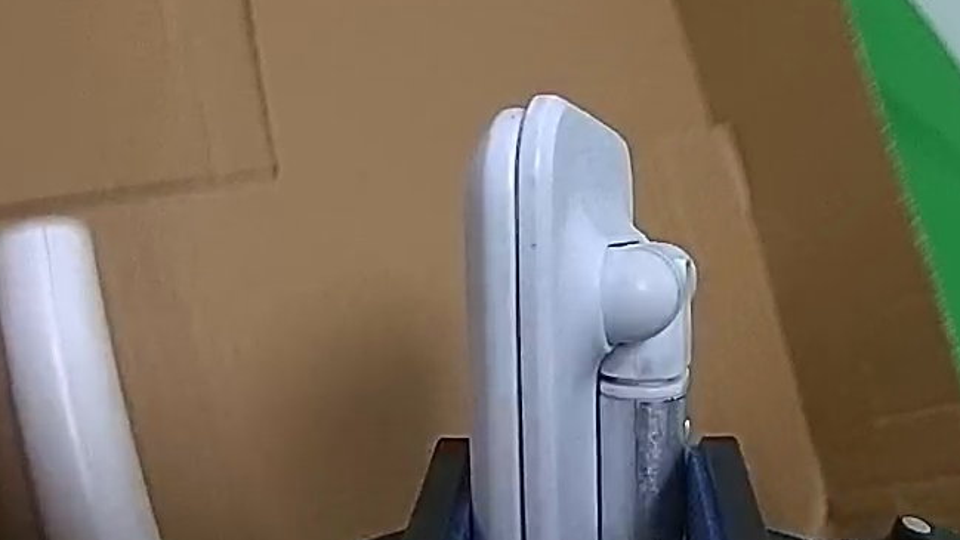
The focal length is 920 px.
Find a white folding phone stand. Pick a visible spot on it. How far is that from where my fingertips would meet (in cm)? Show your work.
Where the fingertips would meet: at (592, 465), depth ≈ 13.1 cm
White folding phone stand: at (579, 312), depth ≈ 11.5 cm
Ahead = object depth − fingertip depth = 11.5 − 13.1 = -1.6 cm
Right of the fingertips ≈ -0.2 cm
Down from the fingertips ≈ -2.4 cm
Total distance = √(ahead² + right² + down²) = √((-1.6)² + (-0.2)² + (-2.4)²) = 2.9 cm
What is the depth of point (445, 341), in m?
0.249
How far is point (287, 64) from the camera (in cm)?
24.0
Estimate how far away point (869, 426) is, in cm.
29.6
